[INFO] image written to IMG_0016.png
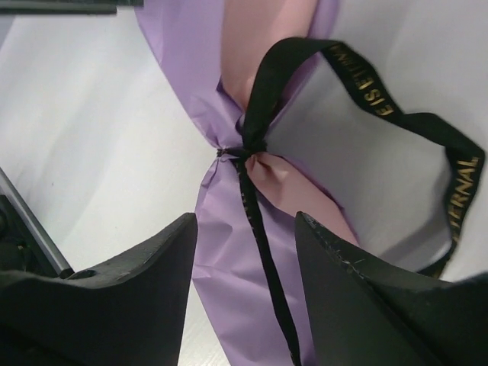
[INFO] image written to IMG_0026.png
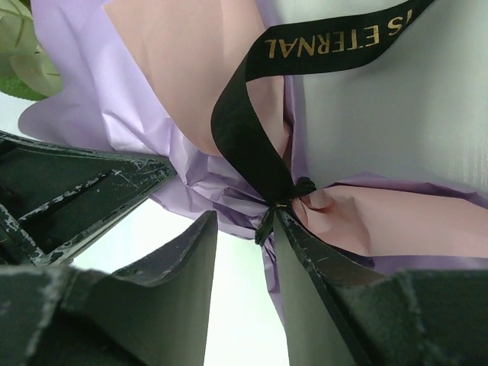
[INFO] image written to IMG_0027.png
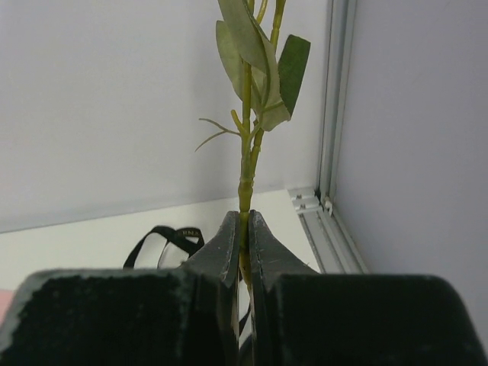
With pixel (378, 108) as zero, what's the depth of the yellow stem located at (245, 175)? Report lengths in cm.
Roughly -24.3 centimetres.
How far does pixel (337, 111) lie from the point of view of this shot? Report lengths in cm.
The camera is 50.1 centimetres from pixel (337, 111).
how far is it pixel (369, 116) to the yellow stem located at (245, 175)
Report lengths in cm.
Around 32.9 centimetres.
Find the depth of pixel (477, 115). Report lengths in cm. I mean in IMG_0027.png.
About 23.3 centimetres from the camera.
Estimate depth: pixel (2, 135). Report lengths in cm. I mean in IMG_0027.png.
47.1 centimetres or so.
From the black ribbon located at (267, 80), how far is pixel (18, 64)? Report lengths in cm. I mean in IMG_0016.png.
Straight line: 41.7 centimetres.
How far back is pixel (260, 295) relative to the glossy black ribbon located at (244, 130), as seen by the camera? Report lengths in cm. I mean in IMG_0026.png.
My estimate is 8.1 centimetres.
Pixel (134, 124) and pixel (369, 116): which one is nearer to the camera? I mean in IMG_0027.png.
That would be pixel (369, 116).
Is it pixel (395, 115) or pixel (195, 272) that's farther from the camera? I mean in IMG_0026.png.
That's pixel (395, 115).
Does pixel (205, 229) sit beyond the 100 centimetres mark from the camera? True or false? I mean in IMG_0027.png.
false
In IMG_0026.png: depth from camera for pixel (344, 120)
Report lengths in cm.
About 15.9 centimetres from the camera.
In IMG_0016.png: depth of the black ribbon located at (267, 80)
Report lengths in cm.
About 18.6 centimetres from the camera.
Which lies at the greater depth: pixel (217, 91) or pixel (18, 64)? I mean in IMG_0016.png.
Pixel (18, 64) sits farther back.
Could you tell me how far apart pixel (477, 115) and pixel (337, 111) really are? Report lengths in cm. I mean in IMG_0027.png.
Straight line: 27.8 centimetres.
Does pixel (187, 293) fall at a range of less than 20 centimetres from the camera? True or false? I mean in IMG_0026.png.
true
